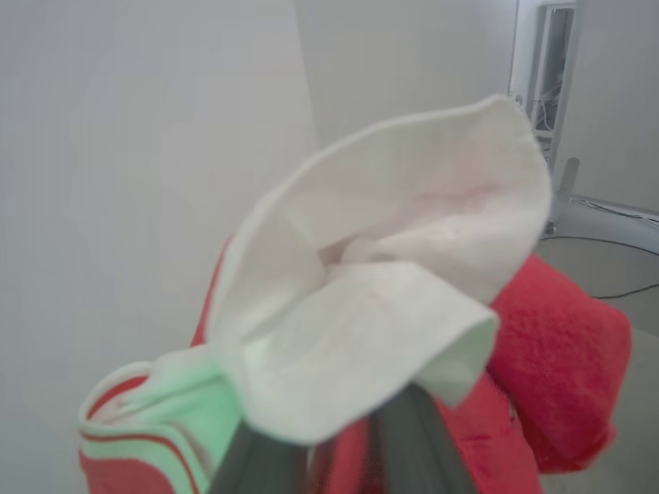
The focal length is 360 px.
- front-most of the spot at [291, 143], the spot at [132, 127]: the spot at [132, 127]
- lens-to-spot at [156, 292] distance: 18 inches
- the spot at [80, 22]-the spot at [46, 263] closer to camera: the spot at [80, 22]
